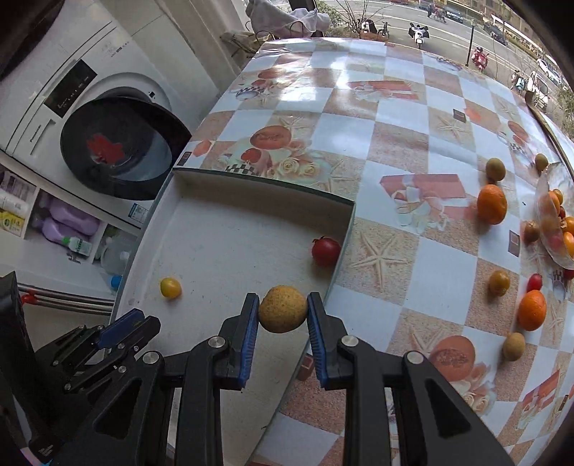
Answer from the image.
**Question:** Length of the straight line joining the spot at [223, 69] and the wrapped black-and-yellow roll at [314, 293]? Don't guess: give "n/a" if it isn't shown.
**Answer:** n/a

